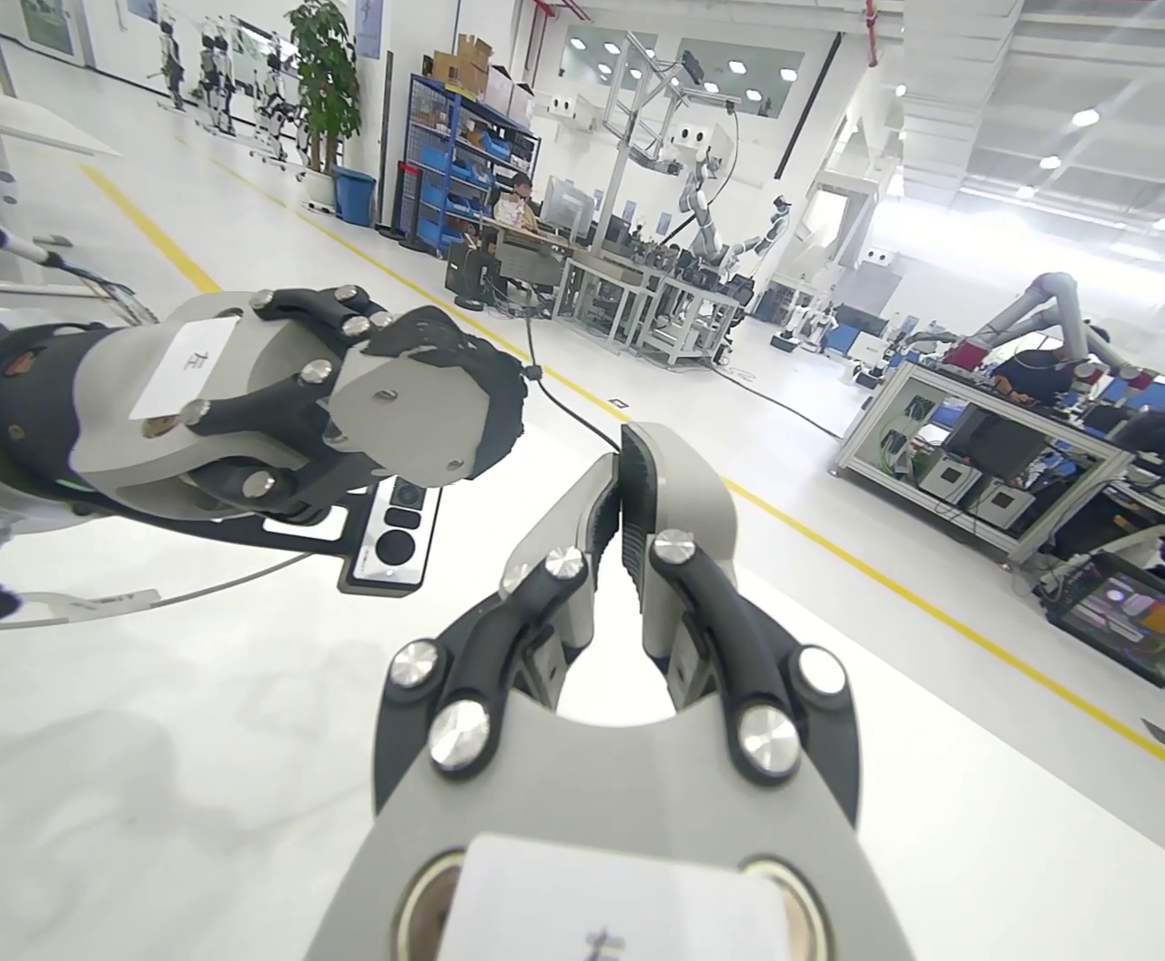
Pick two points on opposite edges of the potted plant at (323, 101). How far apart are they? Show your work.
True size ≈ 53.1 cm
Endpoints: (302, 104), (358, 98)
Size in pixels = √((358 − 302)² + (104 − 98)²) = 56 px
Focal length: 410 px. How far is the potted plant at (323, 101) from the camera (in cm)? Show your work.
Depth = focal length × true size / size in pixels = 410 × 53.1 / 56 = 388.8 cm
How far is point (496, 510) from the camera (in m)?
0.508
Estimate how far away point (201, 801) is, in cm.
22.0
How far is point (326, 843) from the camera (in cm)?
22.4
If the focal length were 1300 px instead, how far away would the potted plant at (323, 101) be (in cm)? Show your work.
Depth = focal length × true size / size in pixels = 1300 × 53.1 / 56 = 1232.7 cm
